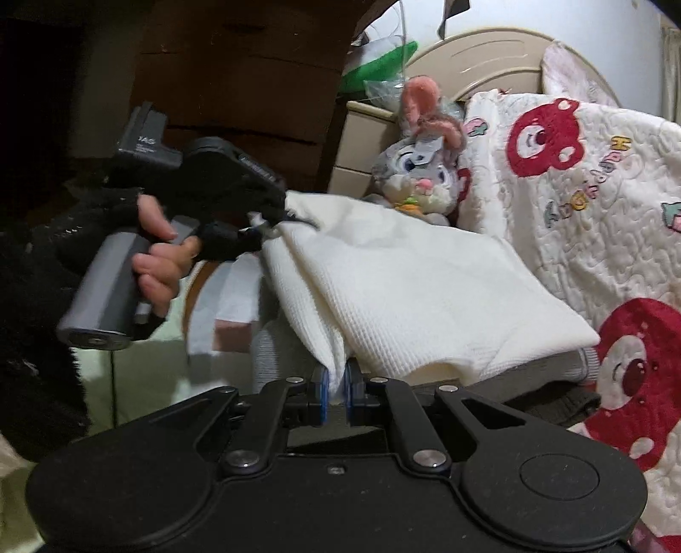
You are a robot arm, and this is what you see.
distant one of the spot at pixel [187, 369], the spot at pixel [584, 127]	The spot at pixel [584, 127].
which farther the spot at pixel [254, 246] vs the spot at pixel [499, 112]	The spot at pixel [499, 112].
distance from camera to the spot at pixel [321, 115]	47.3 cm.
